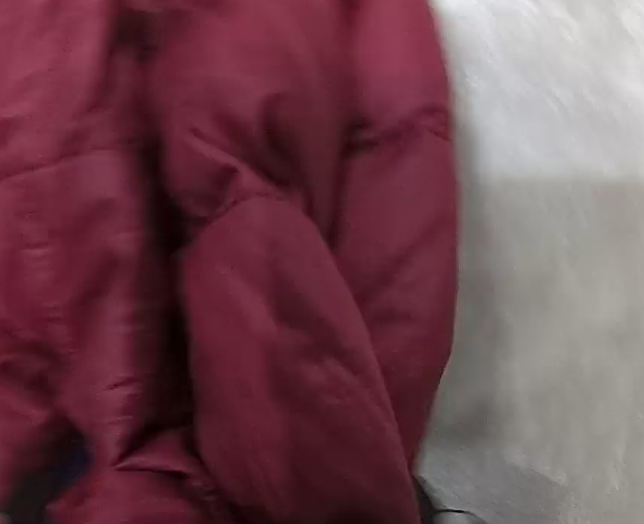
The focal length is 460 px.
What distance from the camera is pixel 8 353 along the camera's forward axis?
0.088 metres

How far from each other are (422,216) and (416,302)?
0.069 feet

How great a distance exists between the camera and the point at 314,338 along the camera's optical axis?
84 mm

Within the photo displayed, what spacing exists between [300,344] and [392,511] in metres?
0.035

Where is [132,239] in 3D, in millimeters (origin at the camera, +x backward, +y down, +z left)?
(-89, -5, 38)

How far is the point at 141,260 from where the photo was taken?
9.0 centimetres

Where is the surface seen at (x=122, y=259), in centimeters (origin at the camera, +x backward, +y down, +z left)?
(-8.8, -0.1, 4.0)

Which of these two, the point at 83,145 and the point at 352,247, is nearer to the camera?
the point at 83,145

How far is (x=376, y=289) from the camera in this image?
0.357 feet

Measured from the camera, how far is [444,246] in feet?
0.373

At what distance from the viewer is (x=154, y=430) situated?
90mm

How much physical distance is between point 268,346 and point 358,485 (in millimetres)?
30

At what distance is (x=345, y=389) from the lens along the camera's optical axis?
0.270 feet

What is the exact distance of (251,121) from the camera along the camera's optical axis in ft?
0.301

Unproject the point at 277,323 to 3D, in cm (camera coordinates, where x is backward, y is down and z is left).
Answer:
(-8.2, 1.1, 0.8)

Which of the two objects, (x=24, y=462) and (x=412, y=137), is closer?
(x=24, y=462)

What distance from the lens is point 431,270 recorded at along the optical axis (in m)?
0.111

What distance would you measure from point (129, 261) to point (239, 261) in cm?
2.4
